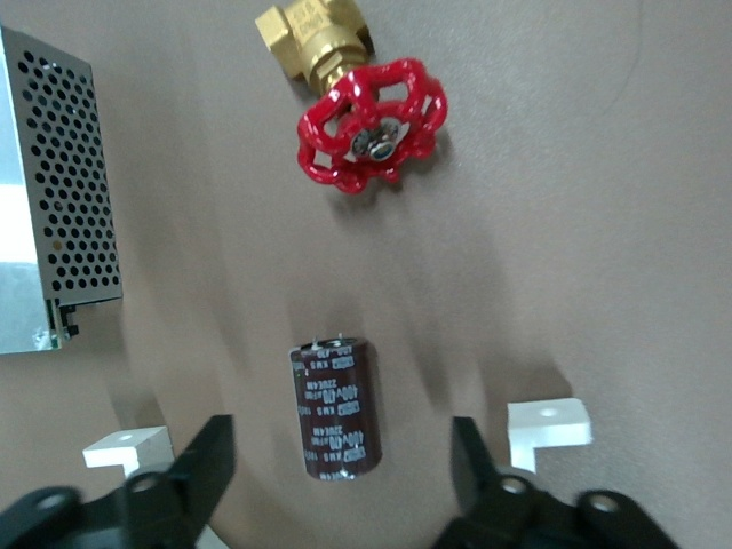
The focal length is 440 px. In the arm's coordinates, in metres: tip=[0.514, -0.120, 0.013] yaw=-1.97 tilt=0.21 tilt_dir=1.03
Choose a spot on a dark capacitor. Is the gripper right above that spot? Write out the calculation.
Dark capacitor: at (333, 406)
Spot straight below the gripper: (341, 446)
Error right in the picture ≈ 0.000 m
Error up in the picture ≈ 0.020 m
Picture right, in the arm's axes = (cos(yaw), sin(yaw)) = (cos(-1.97), sin(-1.97)) = (-0.389, -0.921)
Picture up, in the arm's axes = (-sin(yaw), cos(yaw)) = (0.921, -0.389)
Move = error right × picture right + error up × picture up = 0.000 × (-0.389, -0.921) + 0.020 × (0.921, -0.389) = (0.018, -0.008) m
Goal = tip + move = (0.514, -0.120) + (0.018, -0.008) = (0.532, -0.128) m
Distance to move = √(0.018² + (-0.008)²) = 0.01970 m
Lined up (within 0.02 m)? 0.01970 < 0.02, so yes
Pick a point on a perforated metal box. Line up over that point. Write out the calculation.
Perforated metal box: at (58, 217)
Spot straight below the gripper: (341, 446)
Error right in the picture ≈ -0.113 m
Error up in the picture ≈ 0.089 m
Picture right, in the arm's axes = (cos(yaw), sin(yaw)) = (cos(-1.97), sin(-1.97)) = (-0.389, -0.921)
Picture up, in the arm's axes = (-sin(yaw), cos(yaw)) = (0.921, -0.389)
Move = error right × picture right + error up × picture up = -0.113 × (-0.389, -0.921) + 0.089 × (0.921, -0.389) = (0.126, 0.069) m
Goal = tip + move = (0.514, -0.120) + (0.126, 0.069) = (0.640, -0.051) m
Distance to move = √(0.126² + 0.069²) = 0.144 m
Lined up before the move (within 0.02 m)? 0.144 ≥ 0.02, so no
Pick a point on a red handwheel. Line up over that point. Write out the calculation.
Red handwheel: at (373, 125)
Spot straight below the gripper: (341, 446)
Error right in the picture ≈ 0.020 m
Error up in the picture ≈ 0.108 m
Picture right, in the arm's axes = (cos(yaw), sin(yaw)) = (cos(-1.97), sin(-1.97)) = (-0.389, -0.921)
Picture up, in the arm's axes = (-sin(yaw), cos(yaw)) = (0.921, -0.389)
Move = error right × picture right + error up × picture up = 0.020 × (-0.389, -0.921) + 0.108 × (0.921, -0.389) = (0.092, -0.060) m
Goal = tip + move = (0.514, -0.120) + (0.092, -0.060) = (0.606, -0.180) m
Distance to move = √(0.092² + (-0.060)²) = 0.110 m
Lined up before the move (within 0.02 m)? 0.110 ≥ 0.02, so no
